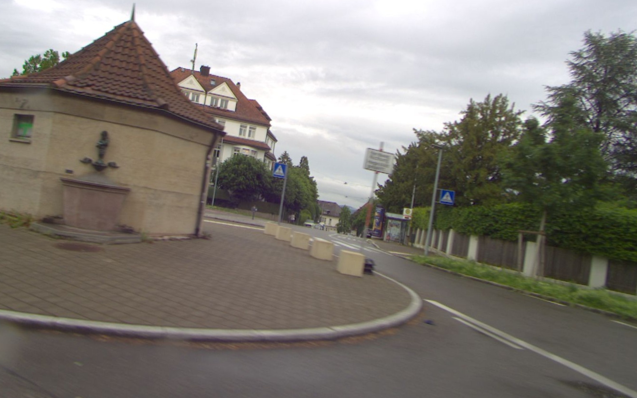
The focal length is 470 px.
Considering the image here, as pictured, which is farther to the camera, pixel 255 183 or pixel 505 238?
pixel 255 183

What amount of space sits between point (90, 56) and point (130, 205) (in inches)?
143

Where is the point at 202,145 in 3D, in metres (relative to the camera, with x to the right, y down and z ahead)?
(-2.69, -1.20, 10.62)

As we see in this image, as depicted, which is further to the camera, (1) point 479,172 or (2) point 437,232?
(2) point 437,232

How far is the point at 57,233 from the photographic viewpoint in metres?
7.76

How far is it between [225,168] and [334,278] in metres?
48.0

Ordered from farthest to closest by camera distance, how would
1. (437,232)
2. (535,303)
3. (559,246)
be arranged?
(437,232) > (559,246) > (535,303)

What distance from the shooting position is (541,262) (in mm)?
17907

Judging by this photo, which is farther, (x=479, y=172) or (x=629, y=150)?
(x=629, y=150)

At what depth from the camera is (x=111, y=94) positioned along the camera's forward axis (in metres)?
8.96

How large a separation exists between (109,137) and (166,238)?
7.63 ft

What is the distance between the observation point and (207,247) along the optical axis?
978cm

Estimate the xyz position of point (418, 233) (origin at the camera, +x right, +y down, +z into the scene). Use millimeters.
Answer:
(8314, 2776, 41346)

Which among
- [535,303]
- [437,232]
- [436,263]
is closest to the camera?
[535,303]

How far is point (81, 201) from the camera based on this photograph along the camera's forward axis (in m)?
8.24

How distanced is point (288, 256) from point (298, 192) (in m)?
53.7

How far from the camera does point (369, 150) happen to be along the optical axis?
11.3 m

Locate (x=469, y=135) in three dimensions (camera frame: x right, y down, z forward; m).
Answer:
(7.90, -3.25, 26.06)

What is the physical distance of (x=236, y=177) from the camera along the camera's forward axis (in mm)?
54608

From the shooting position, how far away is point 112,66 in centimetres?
988

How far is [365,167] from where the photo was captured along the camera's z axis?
1130 centimetres

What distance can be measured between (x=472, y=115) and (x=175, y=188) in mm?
21430

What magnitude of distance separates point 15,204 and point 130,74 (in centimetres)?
355
